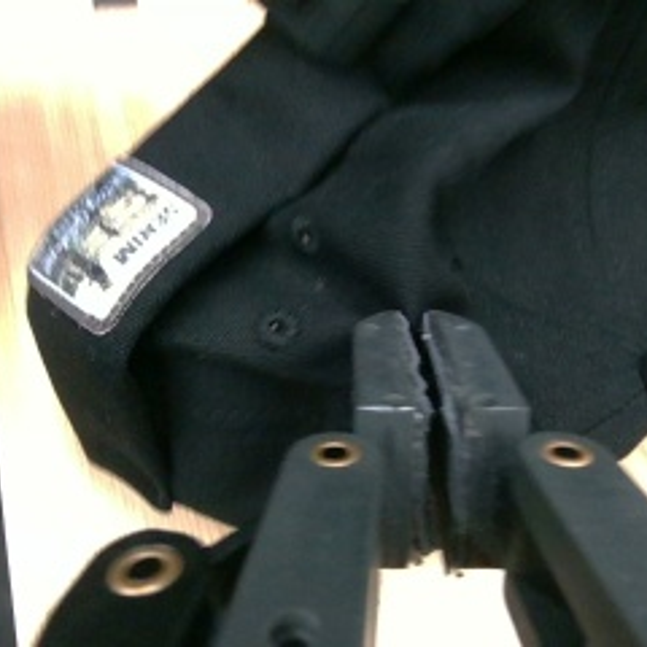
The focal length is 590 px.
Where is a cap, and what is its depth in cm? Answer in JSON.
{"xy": [567, 203], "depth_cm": 16.8}
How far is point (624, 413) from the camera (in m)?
0.162
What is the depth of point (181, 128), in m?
0.124
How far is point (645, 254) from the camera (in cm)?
17.2
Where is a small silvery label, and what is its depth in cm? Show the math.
Position in the image: (136, 219)
Endpoints: (58, 302), (169, 181)
Span in the image = √((169 - 58)² + (302 - 181)²) = 164 px
True span ≈ 3.3 cm
Depth = focal length · true span / span in the image = 590 · 3.3 / 164 = 11.9 cm
